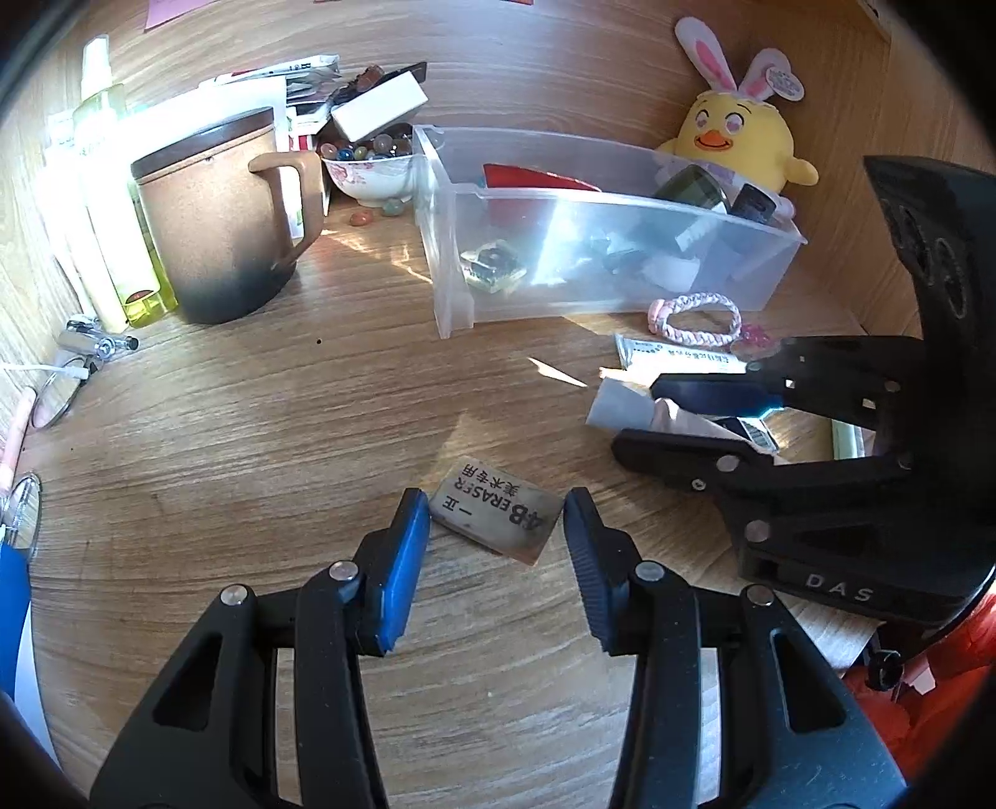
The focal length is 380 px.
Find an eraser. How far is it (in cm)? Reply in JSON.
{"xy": [493, 512], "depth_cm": 11.5}
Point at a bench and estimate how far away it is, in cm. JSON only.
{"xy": [249, 436], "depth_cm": 13.9}
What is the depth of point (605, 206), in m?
0.150
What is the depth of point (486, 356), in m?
0.182
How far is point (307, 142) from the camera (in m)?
0.203
